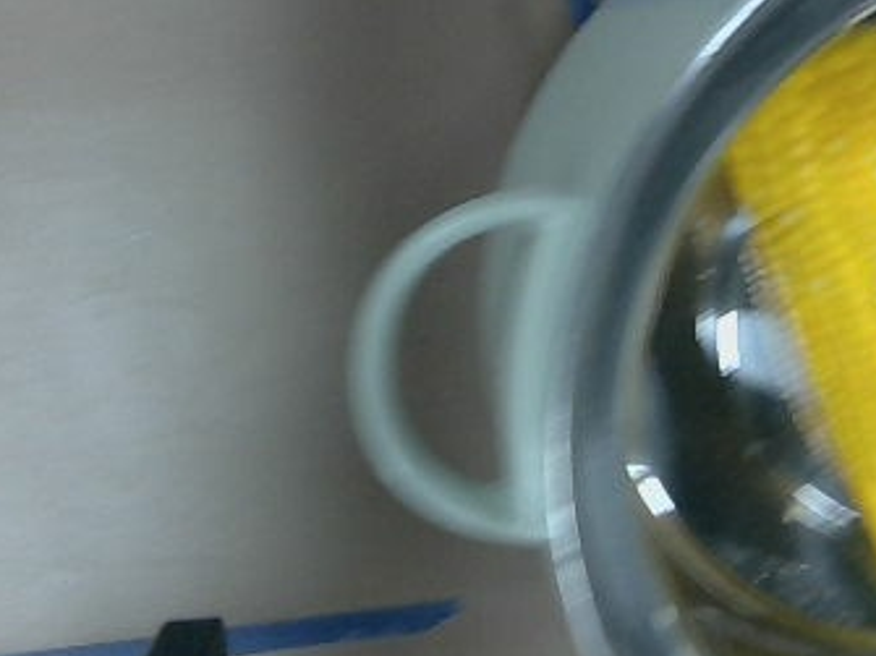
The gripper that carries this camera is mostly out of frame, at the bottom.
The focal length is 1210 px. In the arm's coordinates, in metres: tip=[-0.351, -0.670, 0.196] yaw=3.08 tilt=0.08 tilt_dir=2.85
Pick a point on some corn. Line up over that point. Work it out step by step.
Corn: at (848, 165)
Where the gripper would land: (530, 454)
Offset right in the picture ≈ 0.073 m
Offset up in the picture ≈ 0.052 m
Picture right, in the arm's axes = (cos(yaw), sin(yaw)) = (cos(3.08), sin(3.08)) = (-0.998, 0.062)
Picture up, in the arm's axes = (-sin(yaw), cos(yaw)) = (-0.062, -0.998)
Move = offset right × picture right + offset up × picture up = 0.073 × (-0.998, 0.062) + 0.052 × (-0.062, -0.998) = (-0.076, -0.047) m
New position = tip + move = (-0.351, -0.670) + (-0.076, -0.047) = (-0.427, -0.717) m
Length of the move = √((-0.076)² + (-0.047)²) = 0.089 m
Already lined up (within 0.02 m)? 0.089 ≥ 0.02, so no
